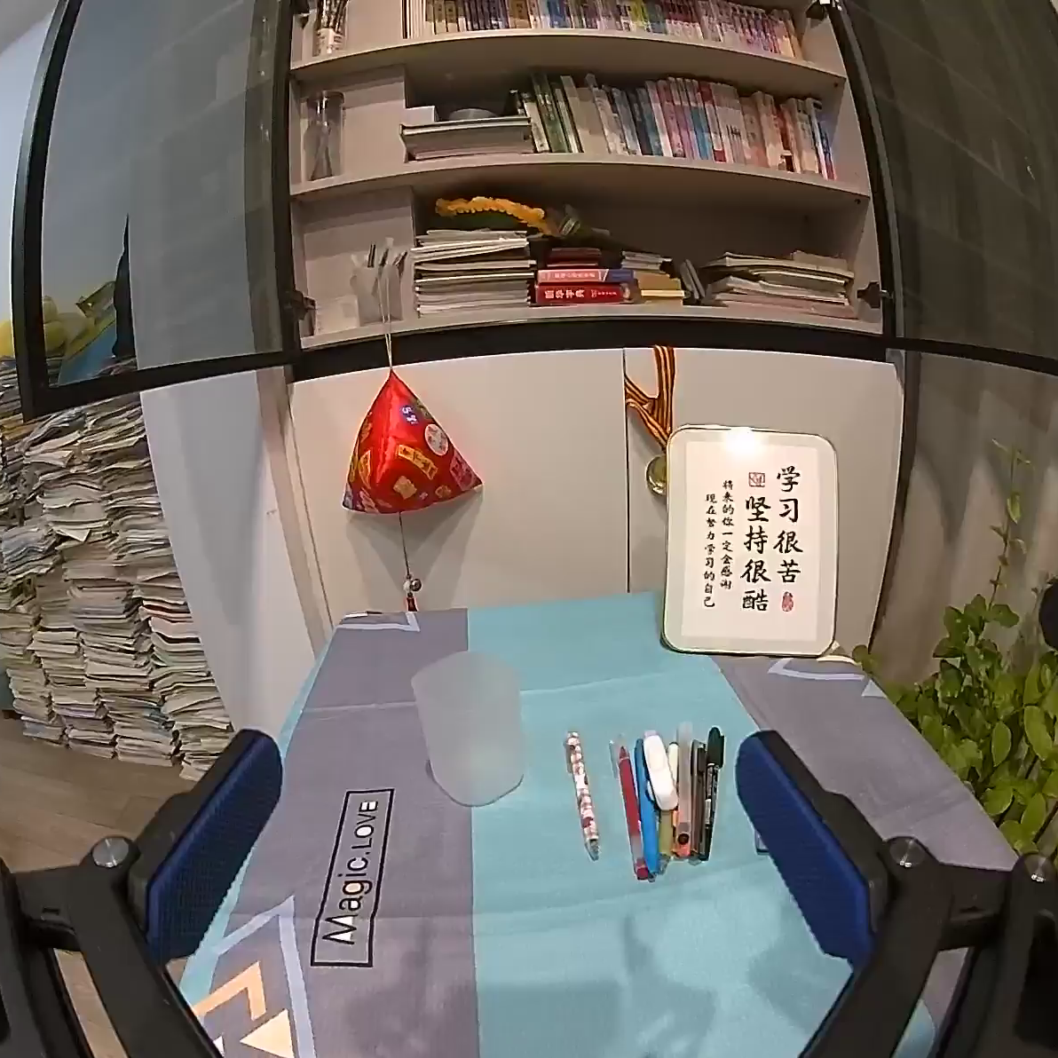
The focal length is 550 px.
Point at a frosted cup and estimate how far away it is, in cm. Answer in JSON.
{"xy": [480, 759], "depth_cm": 36.6}
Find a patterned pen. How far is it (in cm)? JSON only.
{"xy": [574, 743], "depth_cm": 43.1}
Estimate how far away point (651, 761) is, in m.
0.372
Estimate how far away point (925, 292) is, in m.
0.645
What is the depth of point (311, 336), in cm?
74.8
